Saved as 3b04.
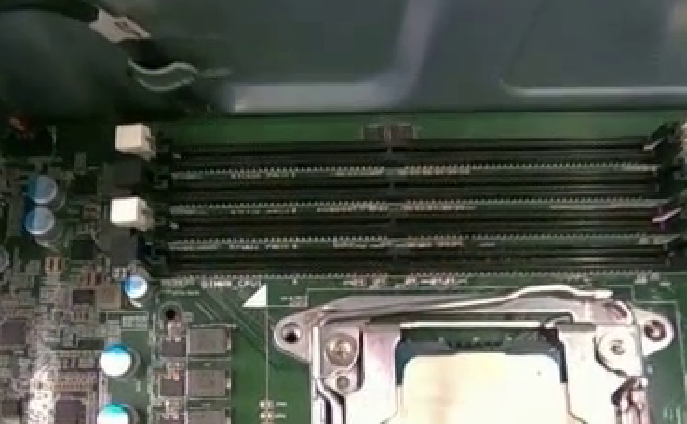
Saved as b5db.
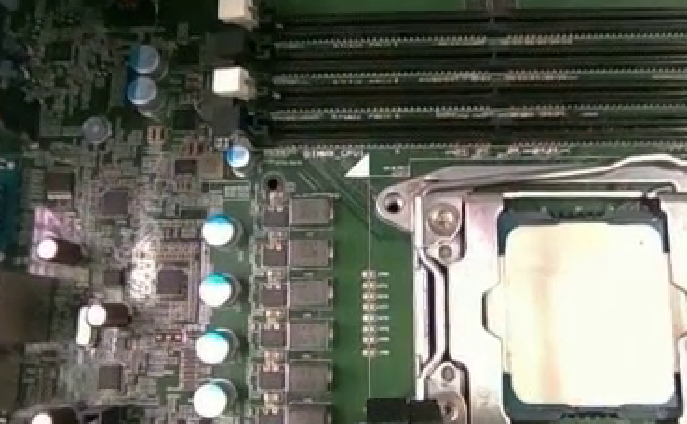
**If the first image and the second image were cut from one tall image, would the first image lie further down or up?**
up

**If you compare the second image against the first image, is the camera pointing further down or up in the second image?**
down

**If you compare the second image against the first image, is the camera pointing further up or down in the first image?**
up

